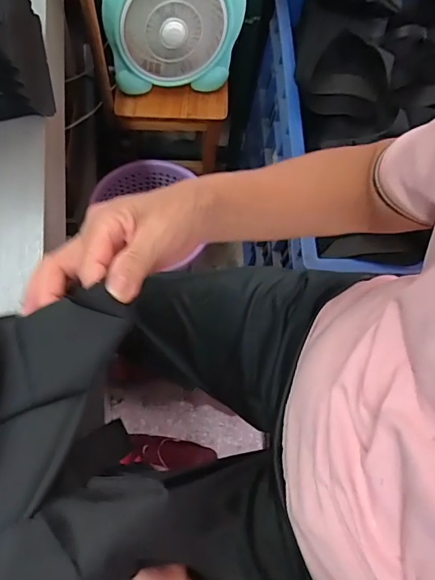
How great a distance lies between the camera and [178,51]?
82.8cm

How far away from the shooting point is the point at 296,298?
1.775 ft

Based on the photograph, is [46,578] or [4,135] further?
[4,135]

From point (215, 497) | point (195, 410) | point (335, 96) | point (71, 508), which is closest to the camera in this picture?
point (71, 508)

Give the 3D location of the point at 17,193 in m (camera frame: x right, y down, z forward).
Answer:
(-0.222, -0.104, 0.462)

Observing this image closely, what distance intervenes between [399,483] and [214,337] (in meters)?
0.310

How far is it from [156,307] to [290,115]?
0.480 meters

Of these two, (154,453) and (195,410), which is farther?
(195,410)

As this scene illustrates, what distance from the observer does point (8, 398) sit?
252 mm

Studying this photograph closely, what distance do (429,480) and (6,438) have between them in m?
0.252

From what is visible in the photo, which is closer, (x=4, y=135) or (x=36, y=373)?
(x=36, y=373)

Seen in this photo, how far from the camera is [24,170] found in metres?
0.474

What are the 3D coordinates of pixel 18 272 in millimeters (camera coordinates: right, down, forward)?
(-202, -16, 418)

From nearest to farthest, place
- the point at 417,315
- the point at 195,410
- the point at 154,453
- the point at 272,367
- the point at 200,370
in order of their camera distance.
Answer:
1. the point at 417,315
2. the point at 272,367
3. the point at 200,370
4. the point at 154,453
5. the point at 195,410

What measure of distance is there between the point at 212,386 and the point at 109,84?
601 mm

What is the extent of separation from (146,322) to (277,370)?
0.184 metres

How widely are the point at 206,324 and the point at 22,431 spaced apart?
36.4 cm

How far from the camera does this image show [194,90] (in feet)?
2.967

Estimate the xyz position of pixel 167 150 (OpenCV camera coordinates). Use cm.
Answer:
(-15.9, -38.8, 129.5)

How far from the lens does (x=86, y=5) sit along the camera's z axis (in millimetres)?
683

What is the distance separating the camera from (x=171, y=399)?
108.1 centimetres

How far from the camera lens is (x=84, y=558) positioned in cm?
21.5

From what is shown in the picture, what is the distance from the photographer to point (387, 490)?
1.074ft
